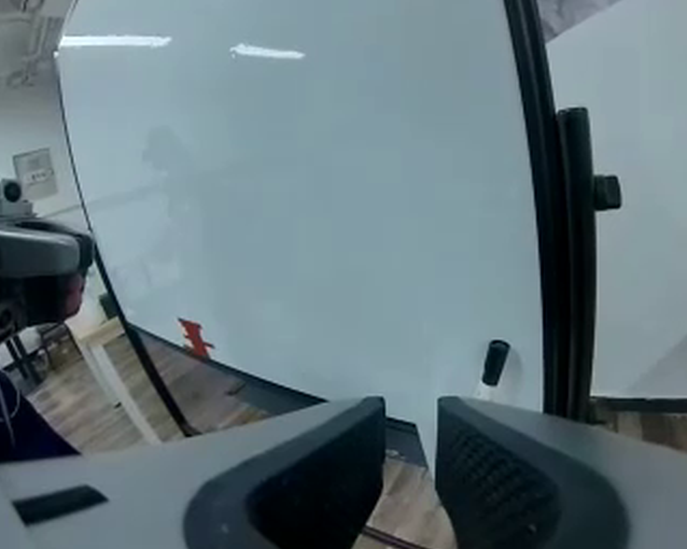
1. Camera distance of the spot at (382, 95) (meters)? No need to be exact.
Roughly 0.23m
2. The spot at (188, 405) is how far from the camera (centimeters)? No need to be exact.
Roughly 216cm
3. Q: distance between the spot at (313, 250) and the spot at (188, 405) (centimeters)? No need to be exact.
Roughly 229cm
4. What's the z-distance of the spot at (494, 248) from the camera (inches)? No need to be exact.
Roughly 9in
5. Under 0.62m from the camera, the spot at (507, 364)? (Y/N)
Y
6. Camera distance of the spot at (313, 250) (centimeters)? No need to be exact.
Roughly 35cm
